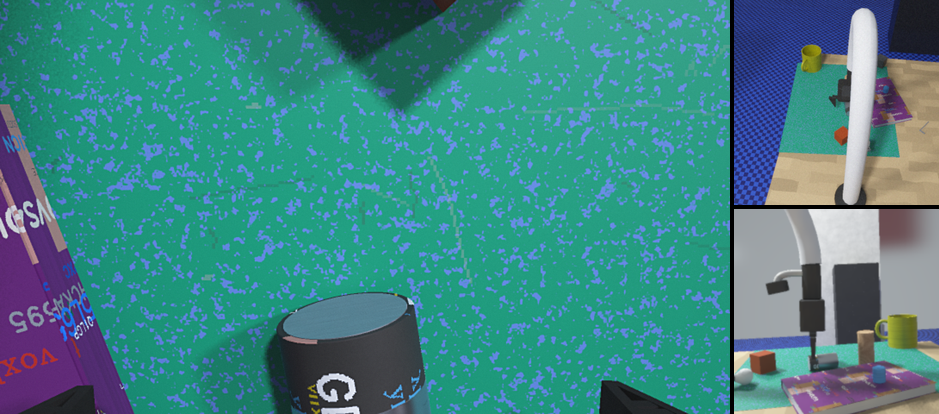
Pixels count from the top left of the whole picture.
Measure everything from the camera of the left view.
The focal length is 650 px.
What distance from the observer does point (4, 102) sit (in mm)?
161

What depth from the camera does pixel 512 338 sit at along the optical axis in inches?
6.84

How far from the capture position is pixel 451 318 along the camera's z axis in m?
0.173

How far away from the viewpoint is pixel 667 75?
0.163 m

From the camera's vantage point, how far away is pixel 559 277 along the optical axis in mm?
171

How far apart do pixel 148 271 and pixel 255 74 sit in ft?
0.189

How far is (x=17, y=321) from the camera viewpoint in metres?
0.153

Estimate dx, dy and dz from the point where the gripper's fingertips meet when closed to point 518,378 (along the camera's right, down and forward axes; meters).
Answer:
(0.044, 0.007, 0.041)

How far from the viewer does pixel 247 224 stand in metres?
0.167

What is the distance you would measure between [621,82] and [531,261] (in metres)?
0.050

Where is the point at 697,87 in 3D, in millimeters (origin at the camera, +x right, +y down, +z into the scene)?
(84, -30, 164)

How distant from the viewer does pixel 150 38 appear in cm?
15.9

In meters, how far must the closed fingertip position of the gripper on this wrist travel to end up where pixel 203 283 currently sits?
0.056

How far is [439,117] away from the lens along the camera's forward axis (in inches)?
6.45

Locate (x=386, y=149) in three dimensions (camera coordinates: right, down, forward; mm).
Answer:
(6, -14, 165)

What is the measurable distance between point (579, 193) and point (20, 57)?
143 millimetres

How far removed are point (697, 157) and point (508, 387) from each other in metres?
0.077

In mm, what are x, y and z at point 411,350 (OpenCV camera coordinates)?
(10, 32, 147)

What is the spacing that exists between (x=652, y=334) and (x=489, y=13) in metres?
0.095

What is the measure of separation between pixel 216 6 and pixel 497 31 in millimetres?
69

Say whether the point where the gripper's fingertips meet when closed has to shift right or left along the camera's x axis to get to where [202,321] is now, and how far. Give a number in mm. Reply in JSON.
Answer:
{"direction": "left", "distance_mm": 39}
